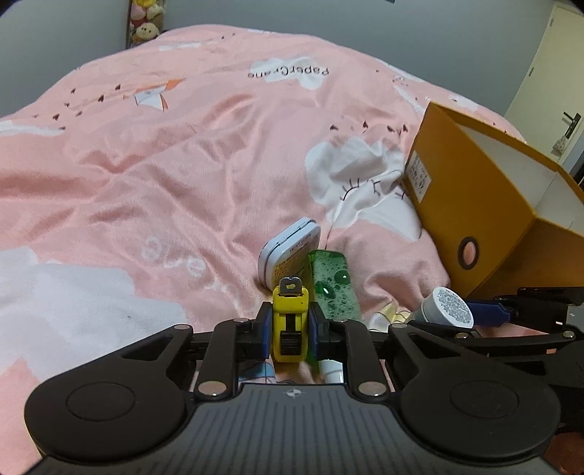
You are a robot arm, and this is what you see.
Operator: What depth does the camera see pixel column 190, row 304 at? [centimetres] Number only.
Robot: 14.8
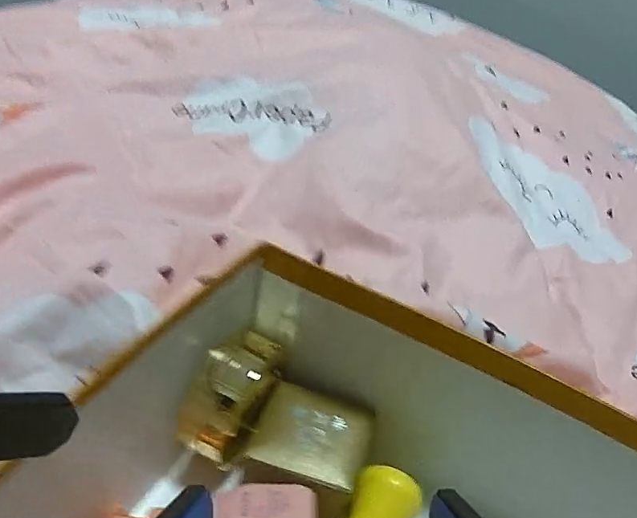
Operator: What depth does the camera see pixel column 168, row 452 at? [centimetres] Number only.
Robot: 30.2
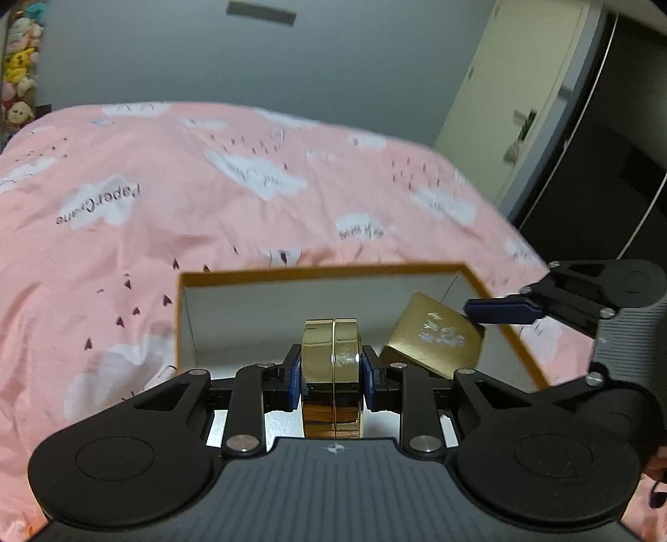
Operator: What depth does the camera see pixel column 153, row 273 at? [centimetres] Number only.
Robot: 36.8
